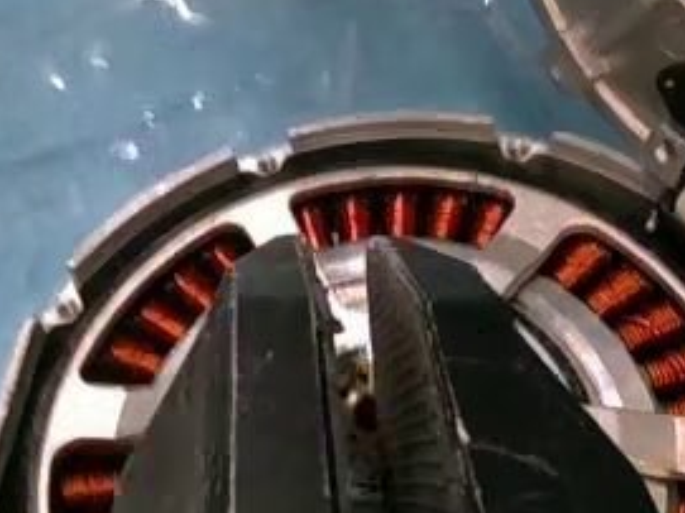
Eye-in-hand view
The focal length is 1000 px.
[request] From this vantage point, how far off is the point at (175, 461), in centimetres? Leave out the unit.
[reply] 7.0
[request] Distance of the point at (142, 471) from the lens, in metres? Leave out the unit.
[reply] 0.071
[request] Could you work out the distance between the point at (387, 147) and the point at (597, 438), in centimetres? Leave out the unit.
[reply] 5.5
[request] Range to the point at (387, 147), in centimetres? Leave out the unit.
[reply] 11.9
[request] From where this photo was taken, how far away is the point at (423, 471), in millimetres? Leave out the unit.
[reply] 74
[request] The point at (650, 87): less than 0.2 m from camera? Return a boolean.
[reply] True
